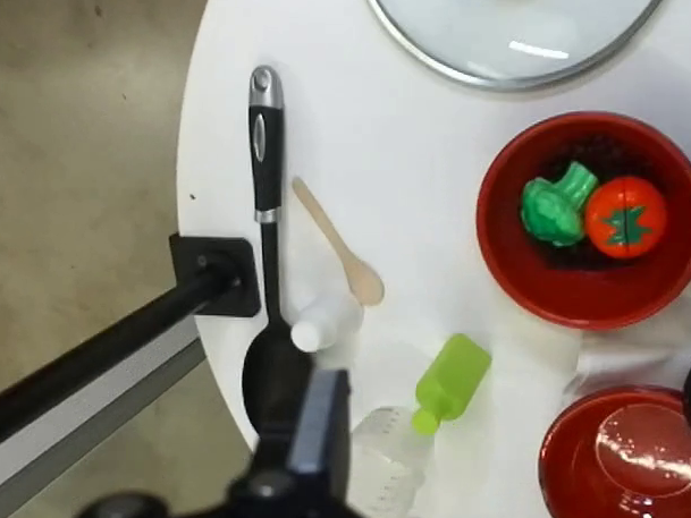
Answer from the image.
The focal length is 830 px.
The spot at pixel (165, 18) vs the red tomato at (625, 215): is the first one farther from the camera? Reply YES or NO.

YES

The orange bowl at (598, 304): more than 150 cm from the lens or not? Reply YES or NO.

NO

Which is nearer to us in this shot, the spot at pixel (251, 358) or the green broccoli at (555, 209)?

green broccoli at (555, 209)

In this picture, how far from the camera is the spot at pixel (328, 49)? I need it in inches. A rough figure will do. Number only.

27

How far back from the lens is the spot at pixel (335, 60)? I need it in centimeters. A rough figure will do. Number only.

69

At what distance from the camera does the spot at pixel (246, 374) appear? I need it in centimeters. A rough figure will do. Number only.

80

